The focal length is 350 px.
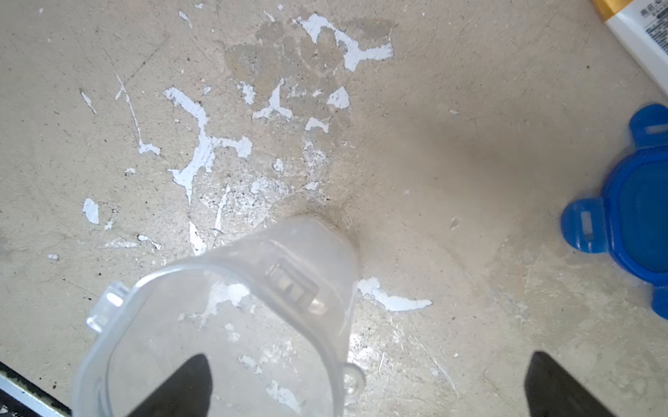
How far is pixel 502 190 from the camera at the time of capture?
22.5 centimetres

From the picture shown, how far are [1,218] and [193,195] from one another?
5.65 inches

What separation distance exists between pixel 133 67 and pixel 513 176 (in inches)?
10.68

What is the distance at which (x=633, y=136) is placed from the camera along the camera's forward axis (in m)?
0.207

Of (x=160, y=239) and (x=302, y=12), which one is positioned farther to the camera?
(x=160, y=239)

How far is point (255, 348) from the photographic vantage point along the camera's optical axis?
26.0 cm

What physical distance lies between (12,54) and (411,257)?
1.027 ft

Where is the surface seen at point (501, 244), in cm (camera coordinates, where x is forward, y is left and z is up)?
(22.8, -11.4, -2.2)

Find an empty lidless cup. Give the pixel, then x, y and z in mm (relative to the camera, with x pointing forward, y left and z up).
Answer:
[222,351], at (263, 76, -92)

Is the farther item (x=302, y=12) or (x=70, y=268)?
(x=70, y=268)

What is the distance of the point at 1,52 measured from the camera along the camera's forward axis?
0.865 feet

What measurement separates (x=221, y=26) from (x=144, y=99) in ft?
0.237

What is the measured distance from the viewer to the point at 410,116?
0.747ft

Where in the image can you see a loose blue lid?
[661,212]

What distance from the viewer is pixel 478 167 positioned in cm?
22.5

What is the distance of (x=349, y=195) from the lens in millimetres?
239

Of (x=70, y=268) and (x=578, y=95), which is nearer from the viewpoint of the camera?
(x=578, y=95)

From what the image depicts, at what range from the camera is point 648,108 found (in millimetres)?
204

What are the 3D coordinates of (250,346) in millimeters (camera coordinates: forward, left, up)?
(260, 57, -89)
